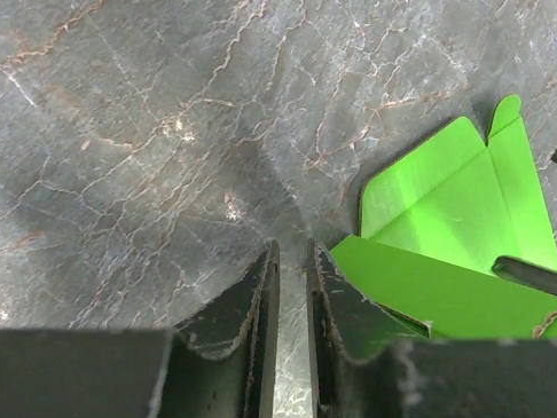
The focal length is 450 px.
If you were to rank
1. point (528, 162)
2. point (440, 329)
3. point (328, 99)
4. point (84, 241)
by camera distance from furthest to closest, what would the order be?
point (528, 162)
point (328, 99)
point (84, 241)
point (440, 329)

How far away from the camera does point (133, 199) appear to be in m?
0.133

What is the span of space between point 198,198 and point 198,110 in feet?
0.089

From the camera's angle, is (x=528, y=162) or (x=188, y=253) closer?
(x=188, y=253)

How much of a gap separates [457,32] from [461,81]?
2.0 centimetres

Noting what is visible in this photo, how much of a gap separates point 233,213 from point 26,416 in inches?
4.62

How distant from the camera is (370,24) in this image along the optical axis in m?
0.160

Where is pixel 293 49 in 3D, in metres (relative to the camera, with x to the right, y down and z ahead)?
(0.005, -0.053, 0.149)

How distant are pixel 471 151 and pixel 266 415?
0.469 ft

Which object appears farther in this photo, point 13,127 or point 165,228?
point 165,228

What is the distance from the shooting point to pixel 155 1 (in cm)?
12.7

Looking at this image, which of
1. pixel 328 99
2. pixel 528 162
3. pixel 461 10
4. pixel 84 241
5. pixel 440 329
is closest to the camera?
pixel 440 329

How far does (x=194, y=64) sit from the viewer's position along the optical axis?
13.5 cm

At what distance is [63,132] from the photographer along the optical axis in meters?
0.123

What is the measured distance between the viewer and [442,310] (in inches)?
4.48

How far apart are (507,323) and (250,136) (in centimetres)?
9.1

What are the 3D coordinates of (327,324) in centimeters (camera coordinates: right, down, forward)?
(1.0, 2.3, 8.9)

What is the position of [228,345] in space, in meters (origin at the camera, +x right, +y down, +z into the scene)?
(-0.008, 0.021, 0.070)

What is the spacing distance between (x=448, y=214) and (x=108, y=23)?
147 millimetres

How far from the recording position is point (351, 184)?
0.549ft

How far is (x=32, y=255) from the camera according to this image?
0.407 ft

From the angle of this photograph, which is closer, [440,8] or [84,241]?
[84,241]

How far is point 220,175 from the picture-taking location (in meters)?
0.144
